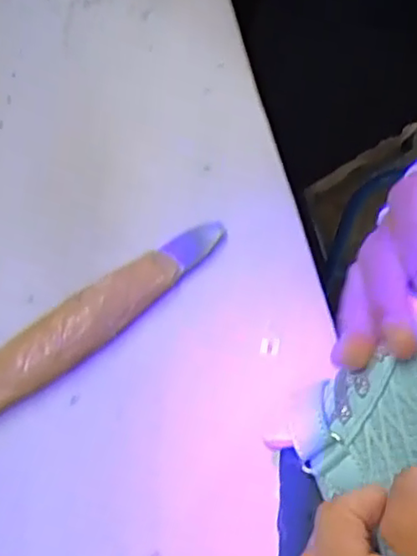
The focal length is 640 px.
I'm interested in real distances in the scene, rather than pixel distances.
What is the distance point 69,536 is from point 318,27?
2.005 feet

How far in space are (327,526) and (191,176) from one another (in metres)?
0.26

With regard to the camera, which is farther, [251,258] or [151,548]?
[251,258]

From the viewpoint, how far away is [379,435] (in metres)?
0.24

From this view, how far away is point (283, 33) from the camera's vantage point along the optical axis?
73.5cm

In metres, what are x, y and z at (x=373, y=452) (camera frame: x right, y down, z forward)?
(0.064, 0.068, 0.239)

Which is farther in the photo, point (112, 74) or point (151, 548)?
point (112, 74)

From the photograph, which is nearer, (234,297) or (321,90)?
(234,297)

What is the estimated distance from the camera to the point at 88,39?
493 mm

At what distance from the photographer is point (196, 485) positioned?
1.023 ft

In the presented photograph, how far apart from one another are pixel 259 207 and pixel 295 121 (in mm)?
420

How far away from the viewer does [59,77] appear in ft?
1.52

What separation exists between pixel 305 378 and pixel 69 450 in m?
0.12

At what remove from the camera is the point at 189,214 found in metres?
0.40

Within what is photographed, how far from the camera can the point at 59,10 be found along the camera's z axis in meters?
0.52

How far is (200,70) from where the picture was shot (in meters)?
0.46

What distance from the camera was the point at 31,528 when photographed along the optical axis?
310 mm

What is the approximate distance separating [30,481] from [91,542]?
44mm

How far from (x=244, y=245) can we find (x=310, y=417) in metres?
0.15

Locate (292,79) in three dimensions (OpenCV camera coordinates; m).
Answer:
(0.103, -0.236, 0.761)

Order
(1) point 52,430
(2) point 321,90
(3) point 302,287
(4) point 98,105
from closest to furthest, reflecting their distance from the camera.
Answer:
(1) point 52,430 < (3) point 302,287 < (4) point 98,105 < (2) point 321,90

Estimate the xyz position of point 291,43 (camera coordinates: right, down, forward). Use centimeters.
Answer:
(9.9, -27.0, 73.9)

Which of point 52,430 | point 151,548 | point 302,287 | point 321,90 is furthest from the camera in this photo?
point 321,90
